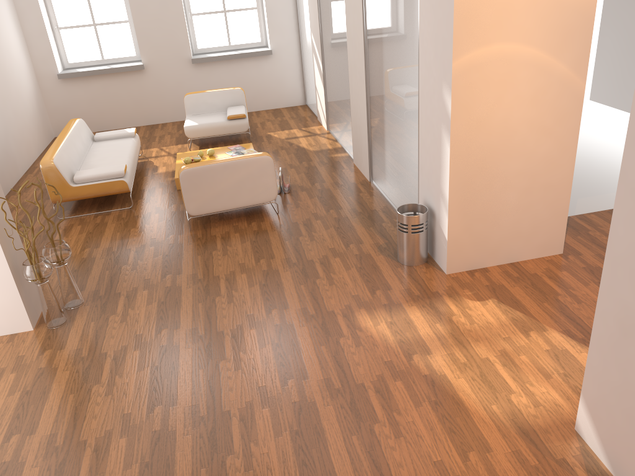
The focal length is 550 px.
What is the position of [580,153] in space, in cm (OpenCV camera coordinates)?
(426, -137, 892)

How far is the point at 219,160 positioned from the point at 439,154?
2.18 metres

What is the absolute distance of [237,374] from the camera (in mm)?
3465

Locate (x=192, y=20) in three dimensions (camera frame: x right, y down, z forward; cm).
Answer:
(-207, -362, 913)

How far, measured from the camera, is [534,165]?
405 cm

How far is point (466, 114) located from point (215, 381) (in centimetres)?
243

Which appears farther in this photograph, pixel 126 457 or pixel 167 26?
pixel 167 26

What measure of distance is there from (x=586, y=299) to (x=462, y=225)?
0.99 meters

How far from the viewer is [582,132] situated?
387 inches

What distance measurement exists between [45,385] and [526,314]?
10.5 feet

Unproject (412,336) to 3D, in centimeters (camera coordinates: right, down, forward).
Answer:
(63, 66, 366)

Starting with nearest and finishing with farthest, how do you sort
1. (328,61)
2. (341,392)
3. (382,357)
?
1. (341,392)
2. (382,357)
3. (328,61)

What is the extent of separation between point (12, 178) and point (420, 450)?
6.46 metres

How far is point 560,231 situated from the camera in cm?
436

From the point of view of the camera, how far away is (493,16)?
3513mm

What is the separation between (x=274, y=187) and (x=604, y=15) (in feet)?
19.3

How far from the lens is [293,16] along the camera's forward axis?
29.9ft

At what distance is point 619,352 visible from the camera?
94.8 inches

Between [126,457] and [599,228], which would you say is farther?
[599,228]

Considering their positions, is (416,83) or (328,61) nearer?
(416,83)

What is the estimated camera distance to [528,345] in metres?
3.48

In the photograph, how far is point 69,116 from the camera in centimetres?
909

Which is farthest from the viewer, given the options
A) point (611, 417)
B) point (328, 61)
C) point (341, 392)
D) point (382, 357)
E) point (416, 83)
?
point (328, 61)
